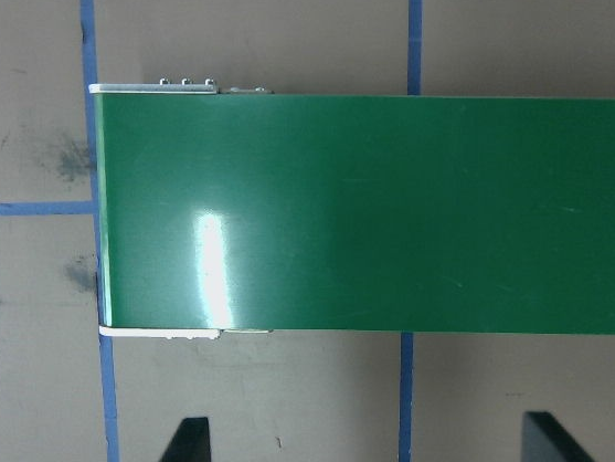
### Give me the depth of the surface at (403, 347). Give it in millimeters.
404 mm

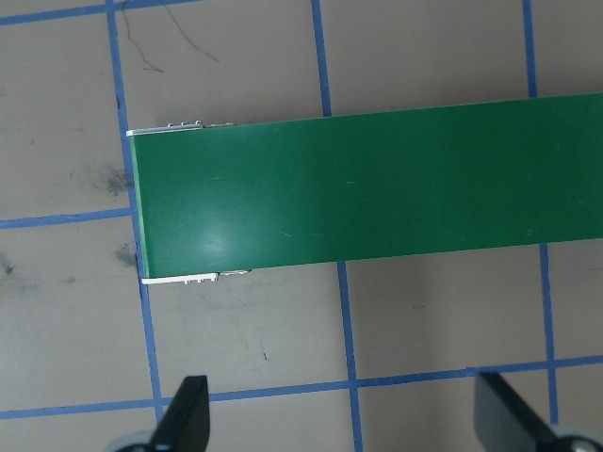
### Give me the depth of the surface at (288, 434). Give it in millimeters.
535 mm

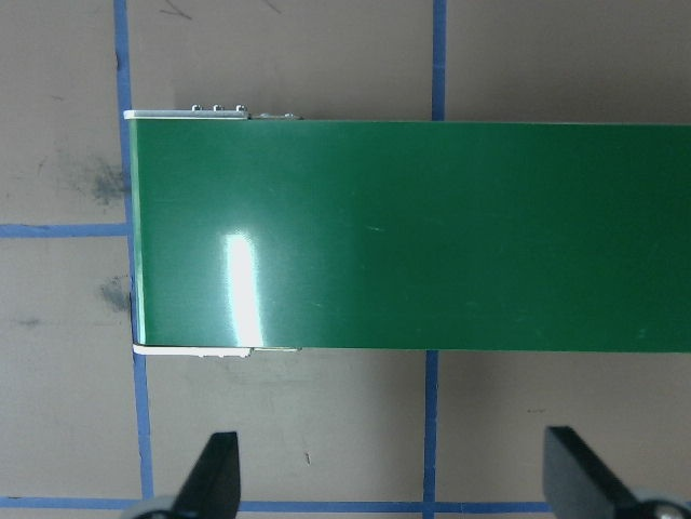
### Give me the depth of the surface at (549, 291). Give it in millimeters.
330 mm

